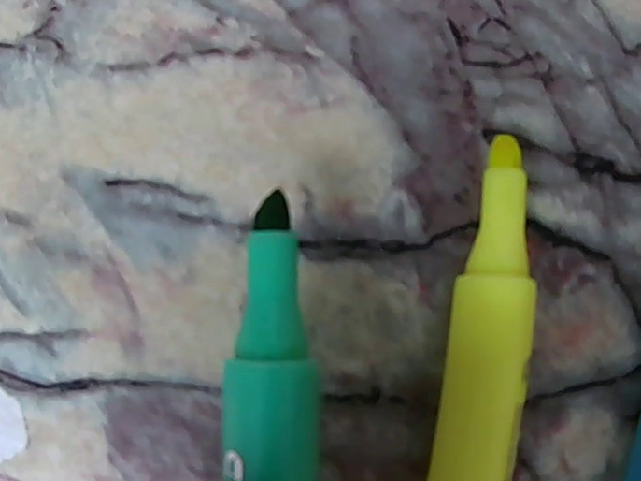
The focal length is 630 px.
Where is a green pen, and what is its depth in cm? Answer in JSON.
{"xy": [272, 381], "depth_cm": 8.7}
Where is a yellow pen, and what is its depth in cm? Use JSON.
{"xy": [492, 314], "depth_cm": 9.9}
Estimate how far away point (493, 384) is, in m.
0.096
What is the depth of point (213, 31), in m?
0.127
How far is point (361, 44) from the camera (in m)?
0.123
